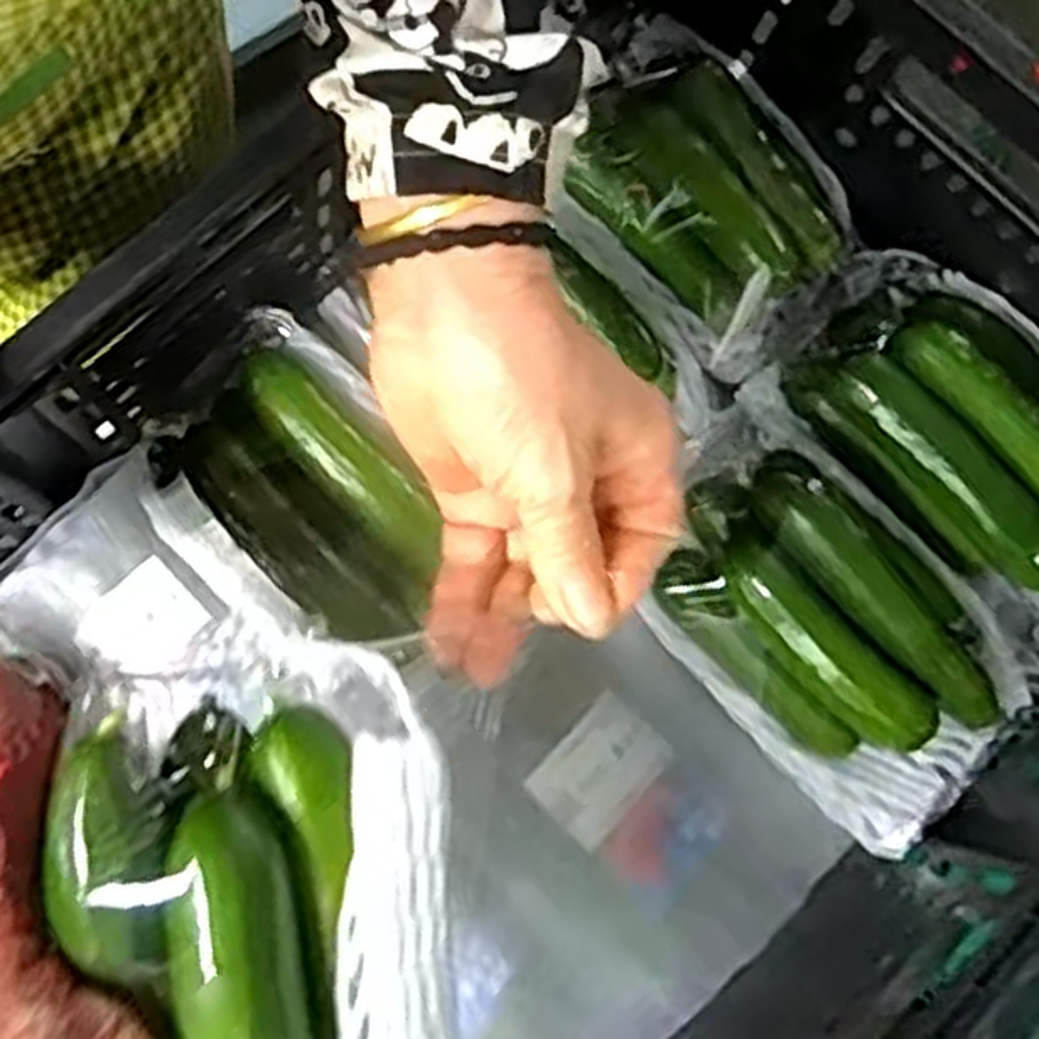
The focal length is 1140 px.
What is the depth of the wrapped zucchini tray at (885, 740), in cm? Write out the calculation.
Opposite edges: (693, 455), (996, 744)
Real size ≈ 17.7 cm
Apparent size = √((996 − 693)² + (744 − 455)²) = 419 px
Distance from the camera = focal length × real size / apparent size = 1140 × 17.7 / 419 = 48.2 cm
